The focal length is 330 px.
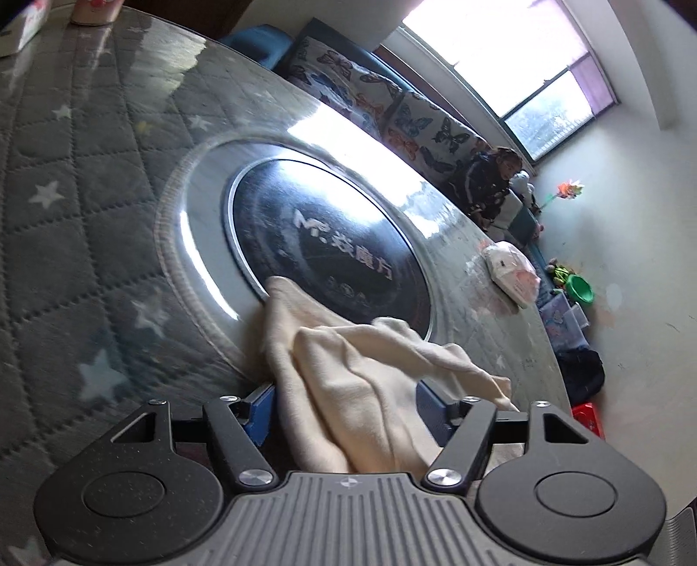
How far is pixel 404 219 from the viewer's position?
16.42 inches

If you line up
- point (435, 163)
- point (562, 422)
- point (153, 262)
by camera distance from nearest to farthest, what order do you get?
point (562, 422) → point (153, 262) → point (435, 163)

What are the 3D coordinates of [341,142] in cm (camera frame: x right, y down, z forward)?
(-1.3, -23.9, 42.7)

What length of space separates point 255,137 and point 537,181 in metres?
3.26

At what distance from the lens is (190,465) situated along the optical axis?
0.193 ft

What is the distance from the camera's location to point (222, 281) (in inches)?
7.43

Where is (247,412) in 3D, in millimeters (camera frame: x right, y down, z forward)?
(-34, 35, 100)

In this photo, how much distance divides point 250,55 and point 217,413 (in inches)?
46.80

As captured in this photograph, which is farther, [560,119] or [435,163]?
[560,119]

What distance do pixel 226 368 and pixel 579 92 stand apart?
3607mm

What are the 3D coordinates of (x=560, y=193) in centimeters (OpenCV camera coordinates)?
(174.5, -93.6, 215.5)

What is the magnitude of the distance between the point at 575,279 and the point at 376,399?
2.45m

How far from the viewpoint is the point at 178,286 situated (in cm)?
16.2

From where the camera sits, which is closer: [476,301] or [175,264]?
[175,264]

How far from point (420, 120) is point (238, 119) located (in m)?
1.66

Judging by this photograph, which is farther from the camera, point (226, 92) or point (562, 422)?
point (226, 92)

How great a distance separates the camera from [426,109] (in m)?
1.57

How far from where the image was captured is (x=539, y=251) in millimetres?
2384

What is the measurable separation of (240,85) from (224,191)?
23.0 cm

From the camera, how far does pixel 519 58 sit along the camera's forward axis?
6.185ft

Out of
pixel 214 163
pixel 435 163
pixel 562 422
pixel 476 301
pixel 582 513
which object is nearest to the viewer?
pixel 582 513

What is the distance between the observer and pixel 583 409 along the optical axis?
149.6cm

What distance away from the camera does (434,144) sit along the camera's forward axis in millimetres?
1700
